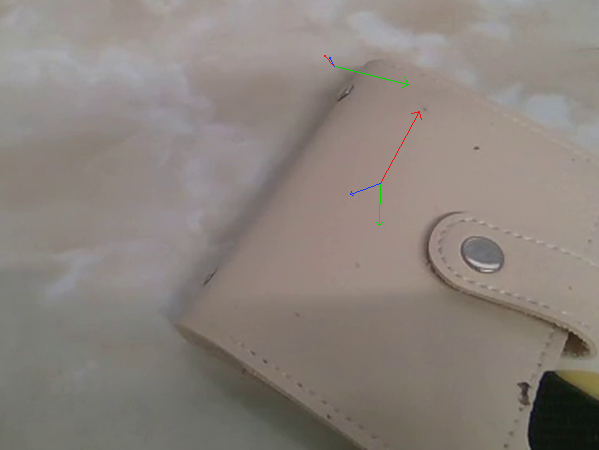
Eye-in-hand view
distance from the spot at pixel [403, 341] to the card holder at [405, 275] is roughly 1.6 centimetres
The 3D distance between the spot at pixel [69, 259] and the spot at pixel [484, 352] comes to 10.7 centimetres.
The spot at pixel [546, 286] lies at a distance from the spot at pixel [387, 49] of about 10.1 centimetres.
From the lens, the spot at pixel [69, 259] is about 16.9 centimetres away.
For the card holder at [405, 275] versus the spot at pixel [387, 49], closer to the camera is the card holder at [405, 275].
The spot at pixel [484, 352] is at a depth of 15.1 centimetres.
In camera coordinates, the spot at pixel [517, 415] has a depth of 14.8 centimetres.
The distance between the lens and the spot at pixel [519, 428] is 14.7 centimetres.
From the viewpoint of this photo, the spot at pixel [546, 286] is 16.1 centimetres away.
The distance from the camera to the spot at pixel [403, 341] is 15.0 centimetres.
